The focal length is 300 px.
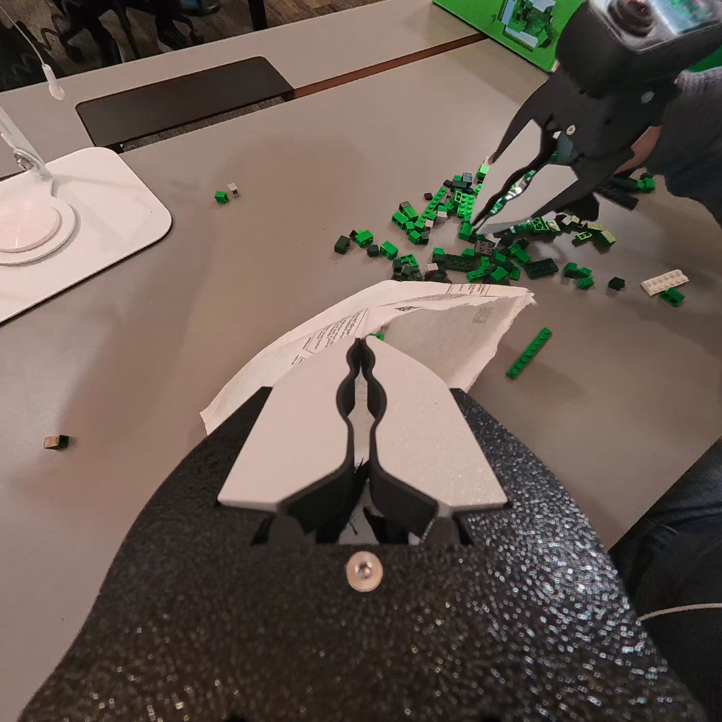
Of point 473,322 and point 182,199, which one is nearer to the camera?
point 473,322

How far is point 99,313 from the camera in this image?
0.882 ft

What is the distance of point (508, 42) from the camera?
1.545 ft

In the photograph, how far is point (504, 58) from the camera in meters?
0.469

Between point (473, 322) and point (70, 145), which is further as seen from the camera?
point (70, 145)

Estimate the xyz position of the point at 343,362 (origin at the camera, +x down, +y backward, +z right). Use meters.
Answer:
(0.001, -0.107, -0.006)

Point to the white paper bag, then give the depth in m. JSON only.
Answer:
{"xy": [410, 332], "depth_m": 0.139}

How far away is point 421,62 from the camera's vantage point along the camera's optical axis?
0.453m

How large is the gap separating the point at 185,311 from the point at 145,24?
260.3 cm

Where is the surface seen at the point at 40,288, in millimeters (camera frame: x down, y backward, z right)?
(-64, -270, -286)

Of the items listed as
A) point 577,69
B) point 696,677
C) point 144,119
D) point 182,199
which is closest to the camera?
point 577,69

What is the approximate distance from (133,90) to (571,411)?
0.627 meters

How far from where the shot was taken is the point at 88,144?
1.151ft

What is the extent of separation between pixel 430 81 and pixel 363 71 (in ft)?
0.319

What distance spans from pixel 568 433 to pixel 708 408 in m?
0.134

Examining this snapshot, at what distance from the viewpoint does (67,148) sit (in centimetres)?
34.5

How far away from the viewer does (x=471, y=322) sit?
5.58 inches

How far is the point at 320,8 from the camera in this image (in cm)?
191.2

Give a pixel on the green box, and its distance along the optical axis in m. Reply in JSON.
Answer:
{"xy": [508, 27], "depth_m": 0.461}
